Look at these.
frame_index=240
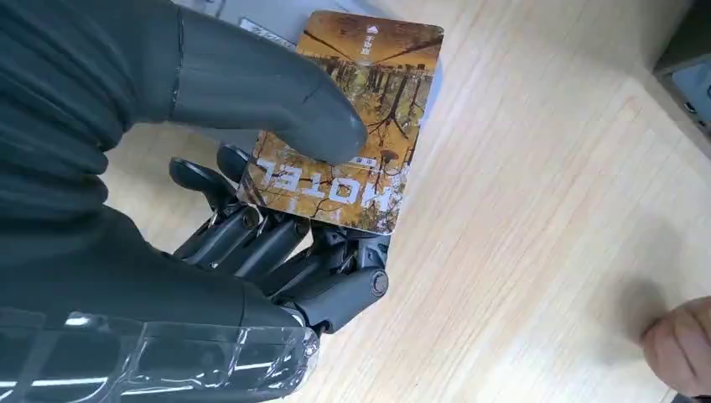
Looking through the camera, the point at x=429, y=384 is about 0.251 meters away.
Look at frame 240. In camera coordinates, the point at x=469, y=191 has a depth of 0.222 meters.
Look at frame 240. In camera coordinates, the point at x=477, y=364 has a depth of 0.263 meters.
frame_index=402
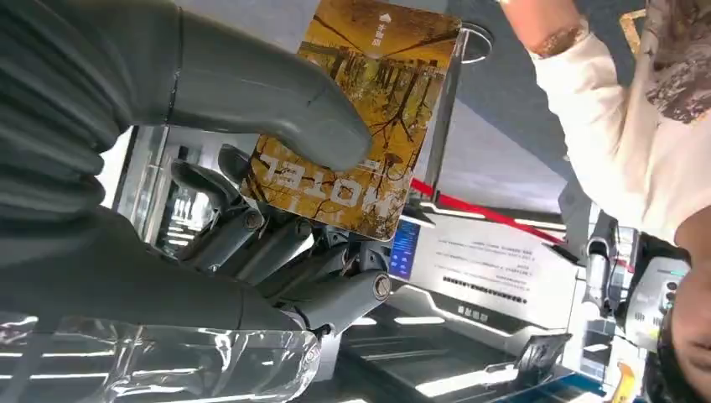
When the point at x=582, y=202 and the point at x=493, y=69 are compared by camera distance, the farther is the point at x=582, y=202.
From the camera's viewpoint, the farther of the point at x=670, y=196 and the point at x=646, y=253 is the point at x=646, y=253.
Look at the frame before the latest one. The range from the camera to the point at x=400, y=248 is 0.214 meters.
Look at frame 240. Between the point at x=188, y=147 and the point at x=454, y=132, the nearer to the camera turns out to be the point at x=188, y=147.
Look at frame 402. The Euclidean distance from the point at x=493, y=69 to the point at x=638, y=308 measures 1.447 meters.
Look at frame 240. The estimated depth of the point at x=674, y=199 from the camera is 0.295 meters.
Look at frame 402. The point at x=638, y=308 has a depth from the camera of 1.508 meters.
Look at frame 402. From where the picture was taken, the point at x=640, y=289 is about 1.521 meters away.
